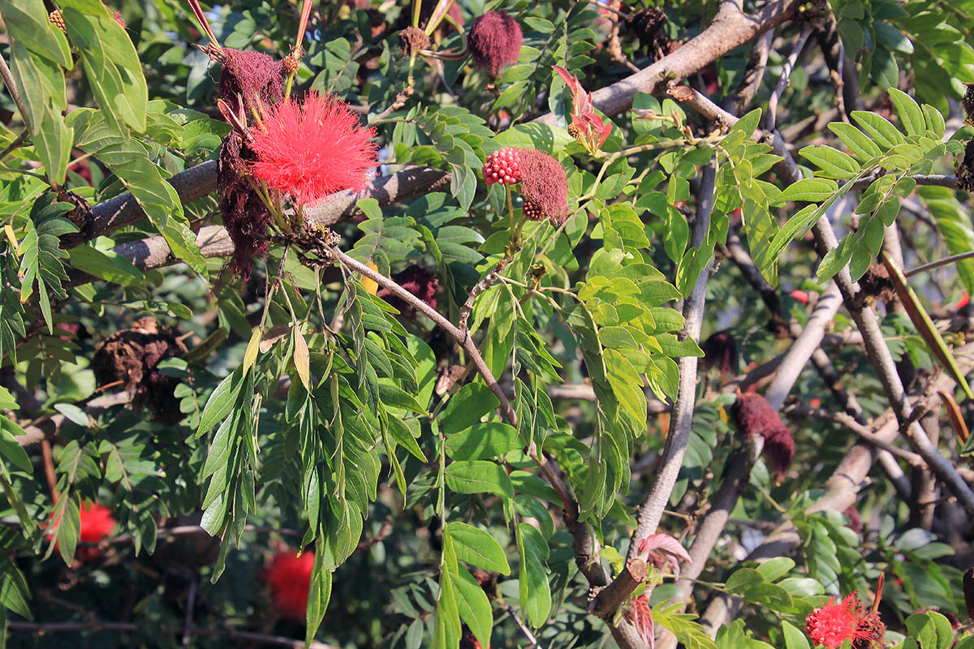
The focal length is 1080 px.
Give the 3D distance separating the thin twig @ (507, 410) and the red powderpuff flower @ (312, 148). A rough figure will do. Tell me briefly.
=> It's about 17 centimetres.
In this image, is the small green leaf @ (482, 440) narrower than 3.6 centimetres? Yes or no?
=> yes
What's the grasp width for the red powderpuff flower @ (312, 148)? A rough figure will do. Tell me briefly.
=> My estimate is 6 centimetres.
Which item takes up more length in the real world, the small green leaf @ (482, 440) or the thin twig @ (507, 410)? Tell me briefly.
=> That would be the thin twig.
Range to the thin twig @ (507, 410)? A rough figure will do. Tell me briefly.
=> I'd say 58 centimetres.
